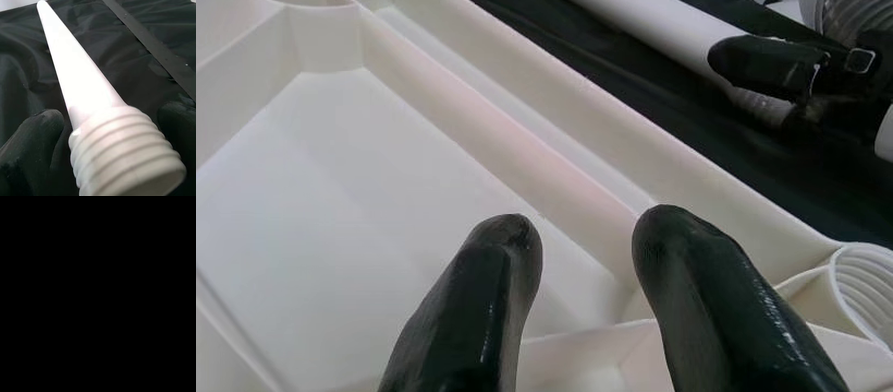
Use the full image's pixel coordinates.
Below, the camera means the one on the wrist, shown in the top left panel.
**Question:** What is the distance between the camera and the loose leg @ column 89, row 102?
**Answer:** The camera is 0.099 m from the loose leg @ column 89, row 102.

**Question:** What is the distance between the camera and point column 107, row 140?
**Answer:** The camera is 0.063 m from point column 107, row 140.

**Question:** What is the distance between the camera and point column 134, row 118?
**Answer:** The camera is 0.070 m from point column 134, row 118.

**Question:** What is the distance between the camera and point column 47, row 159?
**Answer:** The camera is 0.076 m from point column 47, row 159.

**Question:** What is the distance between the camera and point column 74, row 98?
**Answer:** The camera is 0.109 m from point column 74, row 98.

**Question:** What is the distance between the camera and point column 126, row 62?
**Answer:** The camera is 0.172 m from point column 126, row 62.

